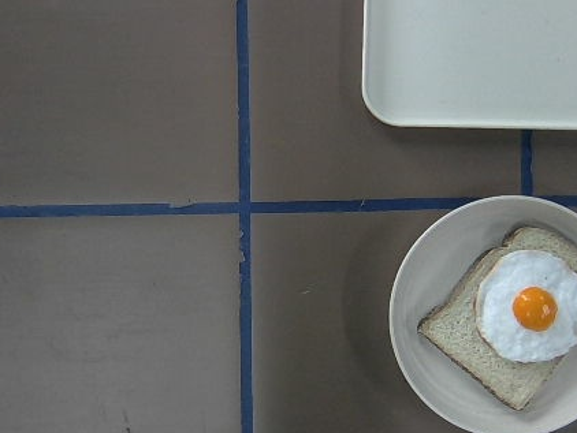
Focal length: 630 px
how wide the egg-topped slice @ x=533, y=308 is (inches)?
3.6
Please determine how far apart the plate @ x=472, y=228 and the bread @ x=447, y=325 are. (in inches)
3.3
